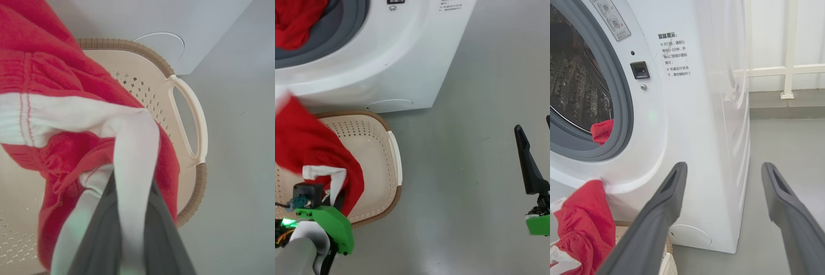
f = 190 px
| depth separation pixel <592, 181> to pixel <590, 106> | 275 mm |
| the white railing located at <817, 69> z-depth | 971 mm |
| distance from the white railing located at <817, 69> to pixel <590, 106> | 1124 mm |
| depth reading for pixel <760, 207> | 566 mm |
| pixel <700, 72> distance from lens | 227 mm |
| farther target (pixel <810, 184>, pixel <771, 241>) | pixel <810, 184> |
| pixel <561, 44> distance to camera | 655 mm |
